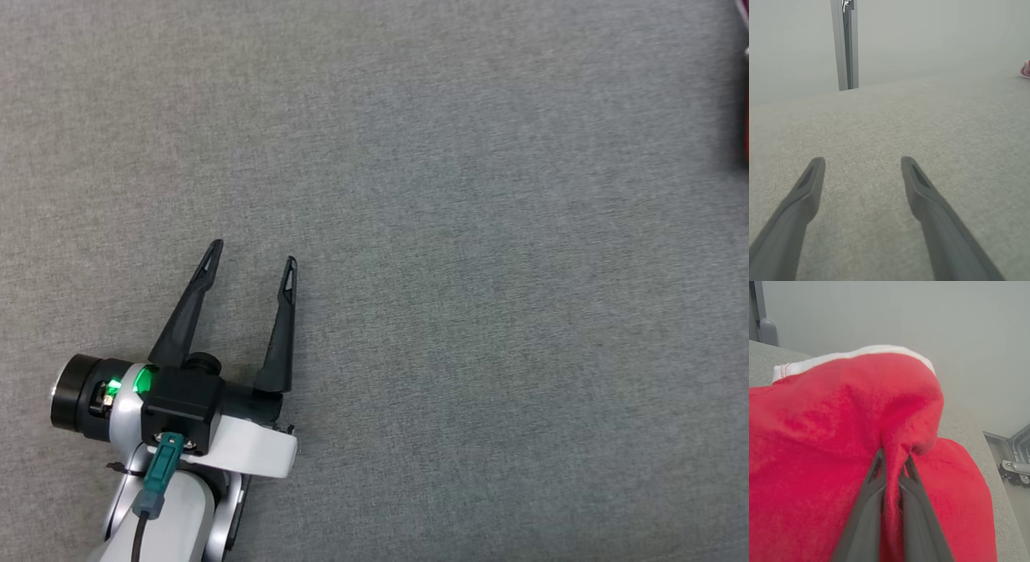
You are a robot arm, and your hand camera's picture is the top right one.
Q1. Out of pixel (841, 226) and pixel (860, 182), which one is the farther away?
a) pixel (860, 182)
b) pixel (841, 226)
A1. a)

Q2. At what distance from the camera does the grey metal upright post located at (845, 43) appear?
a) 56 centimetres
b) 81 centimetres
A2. a)

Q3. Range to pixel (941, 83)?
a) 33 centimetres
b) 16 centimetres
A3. a)

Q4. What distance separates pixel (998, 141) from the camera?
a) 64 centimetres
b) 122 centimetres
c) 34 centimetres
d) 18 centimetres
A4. d)

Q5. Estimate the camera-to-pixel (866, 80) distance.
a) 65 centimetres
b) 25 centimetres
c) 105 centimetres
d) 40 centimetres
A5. a)

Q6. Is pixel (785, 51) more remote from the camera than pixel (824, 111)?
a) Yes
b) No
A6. a)

